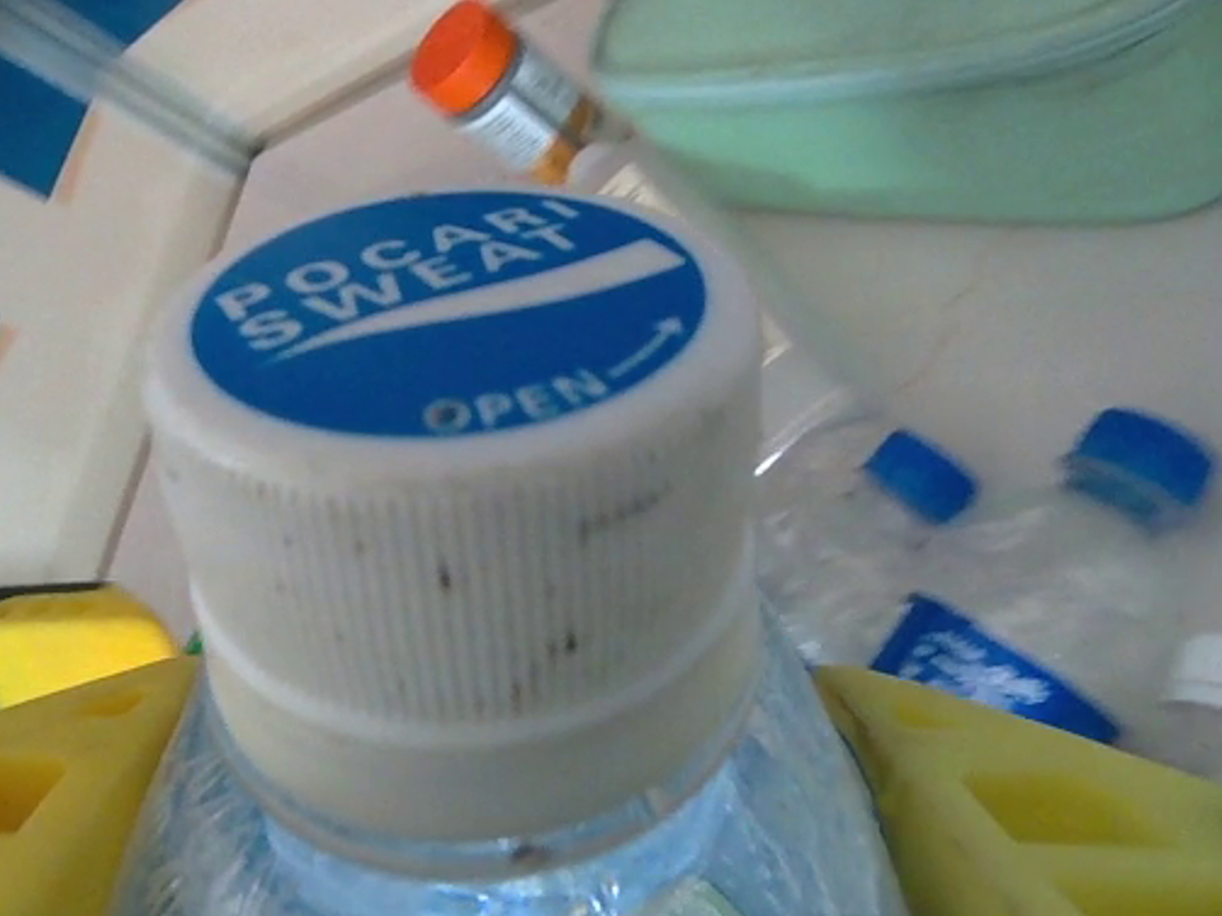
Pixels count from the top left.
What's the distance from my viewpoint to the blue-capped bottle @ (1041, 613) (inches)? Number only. 8.7
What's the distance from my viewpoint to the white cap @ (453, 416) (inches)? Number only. 2.2
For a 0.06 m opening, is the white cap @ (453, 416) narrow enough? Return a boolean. true
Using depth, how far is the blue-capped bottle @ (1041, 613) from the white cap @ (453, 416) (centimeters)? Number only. 21.6
